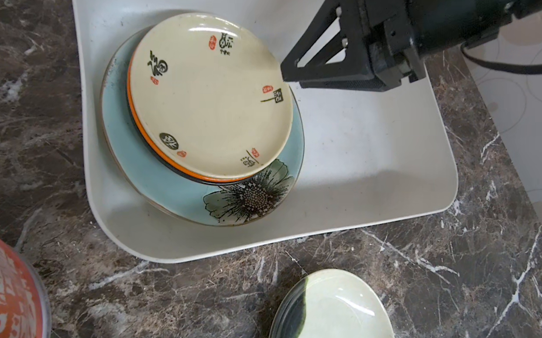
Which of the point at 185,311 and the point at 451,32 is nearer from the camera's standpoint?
the point at 451,32

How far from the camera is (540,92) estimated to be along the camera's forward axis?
0.579m

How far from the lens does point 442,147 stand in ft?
1.151

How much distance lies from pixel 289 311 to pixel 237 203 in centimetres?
10.7

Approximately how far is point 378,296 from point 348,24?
0.269m

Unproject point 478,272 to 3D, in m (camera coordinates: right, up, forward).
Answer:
(0.297, -0.142, 0.429)

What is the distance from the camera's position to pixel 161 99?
25.9cm

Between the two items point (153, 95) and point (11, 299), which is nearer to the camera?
point (11, 299)

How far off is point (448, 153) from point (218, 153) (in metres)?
0.257

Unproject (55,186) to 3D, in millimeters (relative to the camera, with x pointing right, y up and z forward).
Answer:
(-174, -14, 225)

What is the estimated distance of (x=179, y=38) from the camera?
0.275 meters

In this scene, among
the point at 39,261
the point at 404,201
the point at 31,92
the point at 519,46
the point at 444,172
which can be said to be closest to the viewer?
the point at 39,261

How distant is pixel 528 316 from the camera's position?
454mm

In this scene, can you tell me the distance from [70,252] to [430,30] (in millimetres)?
301

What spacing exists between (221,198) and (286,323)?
0.127 meters

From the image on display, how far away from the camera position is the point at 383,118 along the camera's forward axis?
0.413 metres

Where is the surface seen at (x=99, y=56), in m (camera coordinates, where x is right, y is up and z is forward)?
(-0.159, 0.096, 0.273)

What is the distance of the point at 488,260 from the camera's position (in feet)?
1.474

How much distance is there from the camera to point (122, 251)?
231 mm

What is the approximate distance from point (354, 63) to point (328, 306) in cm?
21.6

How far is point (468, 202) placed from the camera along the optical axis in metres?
0.468

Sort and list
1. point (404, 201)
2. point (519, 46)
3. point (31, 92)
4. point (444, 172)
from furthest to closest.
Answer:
point (519, 46) → point (404, 201) → point (444, 172) → point (31, 92)

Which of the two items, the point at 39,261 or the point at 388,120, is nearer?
the point at 39,261
